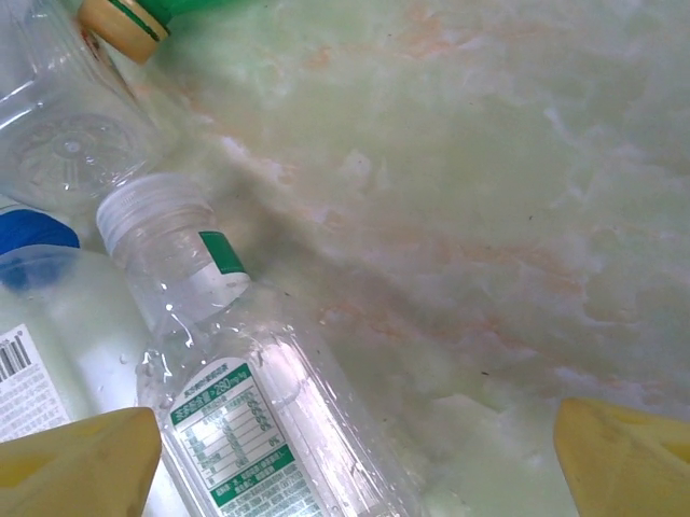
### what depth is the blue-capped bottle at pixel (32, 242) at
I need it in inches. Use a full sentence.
The distance from the camera to the blue-capped bottle at pixel (32, 242) comes out to 6.3 inches.

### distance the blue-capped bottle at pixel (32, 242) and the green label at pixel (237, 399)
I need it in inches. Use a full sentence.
A string stretched from the blue-capped bottle at pixel (32, 242) to the green label at pixel (237, 399) would measure 4.2 inches.

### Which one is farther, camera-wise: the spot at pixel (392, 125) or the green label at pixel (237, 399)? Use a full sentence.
Between the spot at pixel (392, 125) and the green label at pixel (237, 399), the object deeper in the scene is the spot at pixel (392, 125).

